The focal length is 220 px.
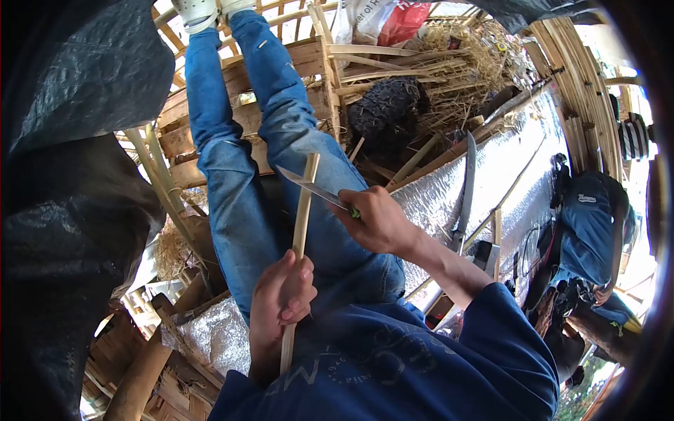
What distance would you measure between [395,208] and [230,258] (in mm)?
272

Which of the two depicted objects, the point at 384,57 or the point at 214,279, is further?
the point at 384,57

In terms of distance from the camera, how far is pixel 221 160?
34.2cm

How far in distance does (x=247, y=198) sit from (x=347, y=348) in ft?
0.939

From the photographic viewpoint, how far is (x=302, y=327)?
0.943 ft

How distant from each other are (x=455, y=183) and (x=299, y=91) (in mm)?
432

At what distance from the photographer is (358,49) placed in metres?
0.731

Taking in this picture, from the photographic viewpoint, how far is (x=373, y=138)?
71.6 cm

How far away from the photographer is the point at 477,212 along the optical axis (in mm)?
507

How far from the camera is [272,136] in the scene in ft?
1.205

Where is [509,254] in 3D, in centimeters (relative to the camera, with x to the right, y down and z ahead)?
(61.2, 16.4, 55.6)

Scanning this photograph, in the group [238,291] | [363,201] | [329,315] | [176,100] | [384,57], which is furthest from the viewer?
[384,57]

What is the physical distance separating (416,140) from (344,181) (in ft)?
2.181

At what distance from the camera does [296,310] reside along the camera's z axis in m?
0.217

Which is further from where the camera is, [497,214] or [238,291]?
[497,214]

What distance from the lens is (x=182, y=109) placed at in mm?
502

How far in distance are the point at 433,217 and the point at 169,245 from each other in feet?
3.220

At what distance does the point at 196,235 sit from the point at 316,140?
471mm

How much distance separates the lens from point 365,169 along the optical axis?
89.8cm

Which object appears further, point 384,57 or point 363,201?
point 384,57

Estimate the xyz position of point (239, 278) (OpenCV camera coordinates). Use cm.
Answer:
(-15.8, 11.9, 32.4)

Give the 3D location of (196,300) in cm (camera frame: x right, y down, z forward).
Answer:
(-57.0, 38.4, 69.8)

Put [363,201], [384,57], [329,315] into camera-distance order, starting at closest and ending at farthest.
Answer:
1. [363,201]
2. [329,315]
3. [384,57]
